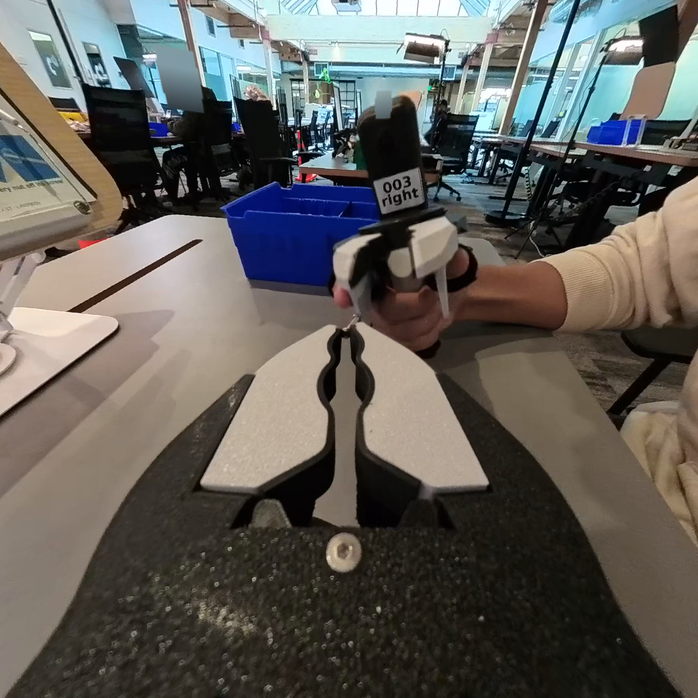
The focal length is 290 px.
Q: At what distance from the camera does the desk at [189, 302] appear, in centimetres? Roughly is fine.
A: The camera is 39 cm from the desk at [189, 302].
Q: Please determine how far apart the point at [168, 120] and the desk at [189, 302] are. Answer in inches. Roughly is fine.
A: Just about 159 in.
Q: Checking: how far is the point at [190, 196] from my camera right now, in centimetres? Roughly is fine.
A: That's 342 cm.
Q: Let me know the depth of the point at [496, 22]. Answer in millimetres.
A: Around 4980 mm.
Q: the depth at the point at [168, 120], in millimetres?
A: 3149 mm, roughly.
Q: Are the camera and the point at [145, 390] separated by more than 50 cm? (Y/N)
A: N
